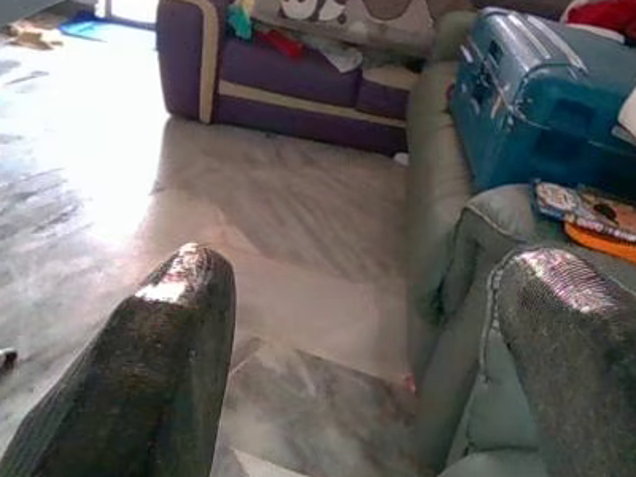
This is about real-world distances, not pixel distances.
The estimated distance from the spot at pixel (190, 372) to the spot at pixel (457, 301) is 973 mm.
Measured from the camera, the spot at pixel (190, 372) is 68 mm away.
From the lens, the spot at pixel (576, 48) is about 1155 mm away.
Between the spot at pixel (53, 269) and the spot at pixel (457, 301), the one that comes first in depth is the spot at pixel (457, 301).
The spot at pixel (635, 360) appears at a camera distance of 68 mm.
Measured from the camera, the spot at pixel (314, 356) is 1341 mm away.
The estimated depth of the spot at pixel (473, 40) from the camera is 1412 mm.
